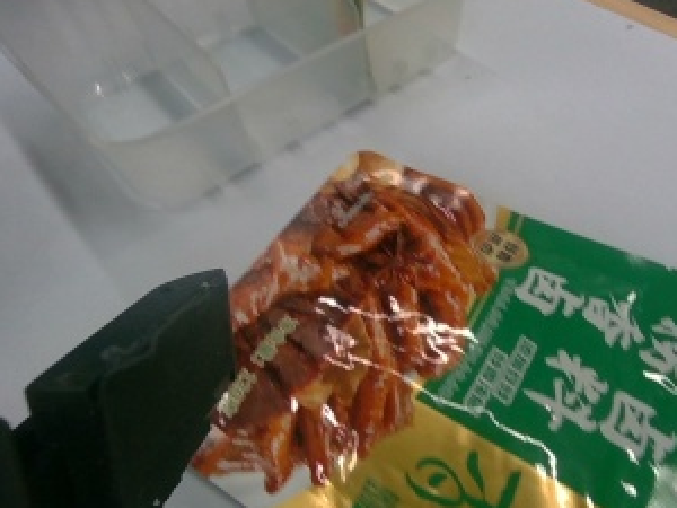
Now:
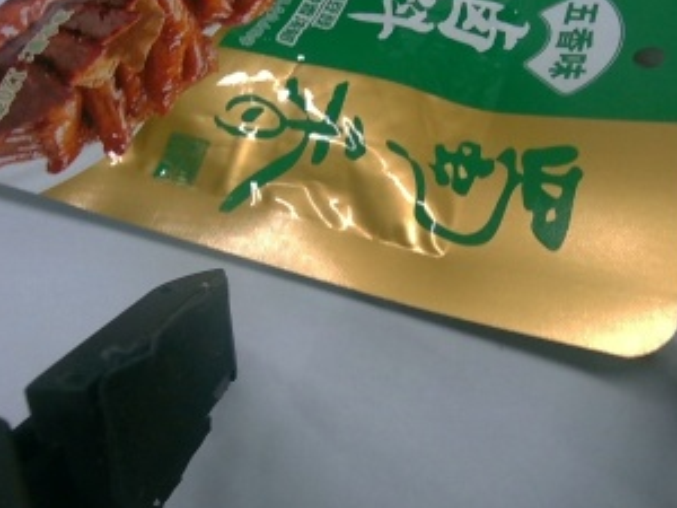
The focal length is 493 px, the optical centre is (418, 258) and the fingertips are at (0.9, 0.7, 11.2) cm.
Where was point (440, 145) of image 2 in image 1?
out of view
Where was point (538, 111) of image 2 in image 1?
out of view
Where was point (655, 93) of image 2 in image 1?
out of view
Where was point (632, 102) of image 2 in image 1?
out of view
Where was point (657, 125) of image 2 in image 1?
out of view
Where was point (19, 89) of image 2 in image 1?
[248, 390]
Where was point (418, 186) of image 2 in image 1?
out of view
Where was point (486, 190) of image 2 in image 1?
out of view
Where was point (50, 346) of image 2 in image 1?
out of view
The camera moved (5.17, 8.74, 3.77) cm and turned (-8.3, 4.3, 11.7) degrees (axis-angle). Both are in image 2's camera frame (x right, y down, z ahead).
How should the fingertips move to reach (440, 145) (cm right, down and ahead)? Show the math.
Same point in image 1: out of view, so can't triangulate
Depth ≈ 12.6 cm
Right of the camera = (x - centre x) × depth / focal length = (440 - 418) × 12.6 / 493 = 0.6 cm
Down from the camera = (y - centre y) × depth / focal length = (145 - 258) × 12.6 / 493 = -2.9 cm
Offset = (right, down, depth) - fingertips = (0.6, -2.9, 12.6) - (0.9, 0.7, 11.2) = (-0.3, -3.6, 1.4) cm
Between the fingers? no
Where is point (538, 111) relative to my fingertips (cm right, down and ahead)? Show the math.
Same point in image 1: out of view, so can't triangulate
Depth ≈ 12.7 cm
Right of the camera = (x - centre x) × depth / focal length = (538 - 418) × 12.7 / 493 = 3.1 cm
Down from the camera = (y - centre y) × depth / focal length = (111 - 258) × 12.7 / 493 = -3.8 cm
Offset = (right, down, depth) - fingertips = (3.1, -3.8, 12.7) - (0.9, 0.7, 11.2) = (2.2, -4.5, 1.5) cm
Between the fingers? no
